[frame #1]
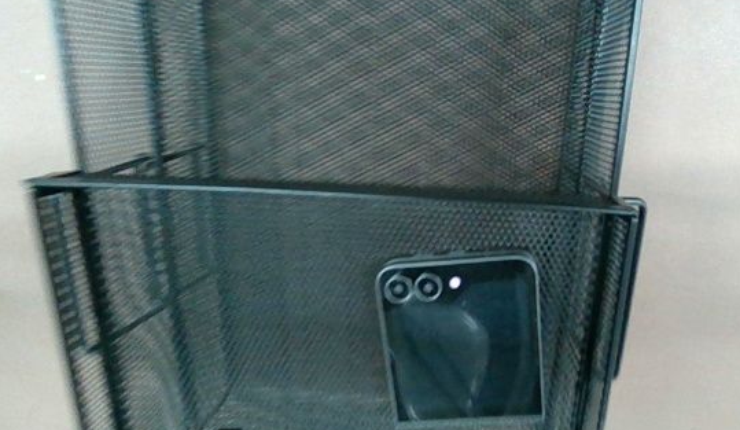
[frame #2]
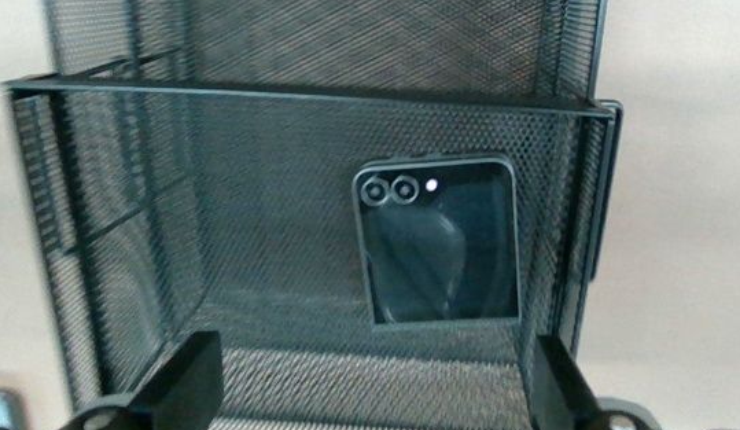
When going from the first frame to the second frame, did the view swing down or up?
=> Down
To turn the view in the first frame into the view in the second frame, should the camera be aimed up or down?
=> Down
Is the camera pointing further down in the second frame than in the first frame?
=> Yes
